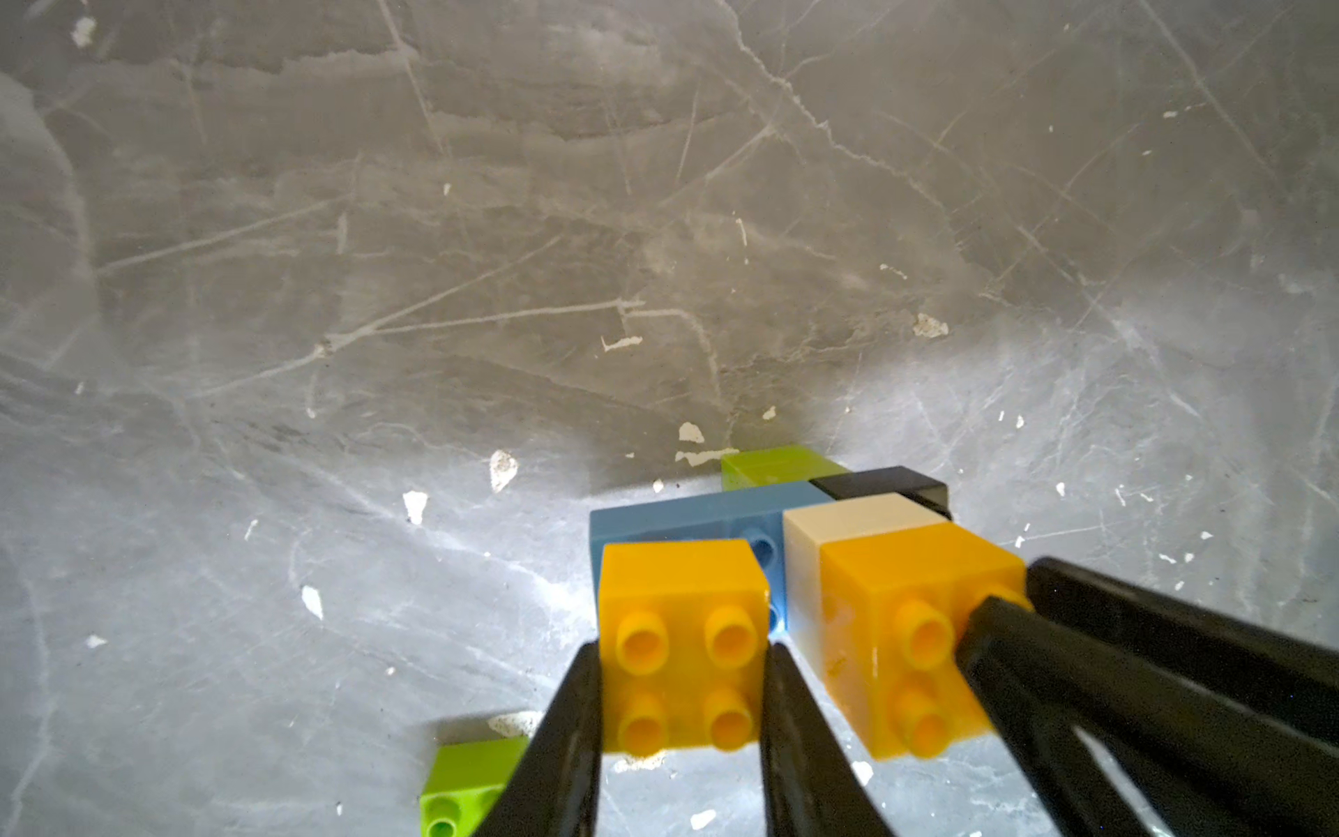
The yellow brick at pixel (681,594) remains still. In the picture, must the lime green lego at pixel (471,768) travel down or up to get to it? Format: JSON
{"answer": "up"}

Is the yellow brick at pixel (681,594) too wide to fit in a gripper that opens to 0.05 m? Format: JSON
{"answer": false}

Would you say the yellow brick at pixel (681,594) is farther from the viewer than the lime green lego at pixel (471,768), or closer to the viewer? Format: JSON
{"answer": "closer"}

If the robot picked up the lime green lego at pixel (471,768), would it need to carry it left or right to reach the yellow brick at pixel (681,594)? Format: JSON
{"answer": "right"}

